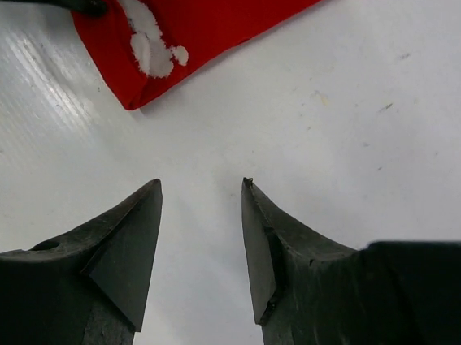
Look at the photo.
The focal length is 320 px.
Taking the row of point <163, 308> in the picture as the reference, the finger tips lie above it.
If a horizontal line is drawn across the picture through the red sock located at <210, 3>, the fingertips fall below it.
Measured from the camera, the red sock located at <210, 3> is 205 mm away.
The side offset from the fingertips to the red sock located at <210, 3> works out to 4 mm right.
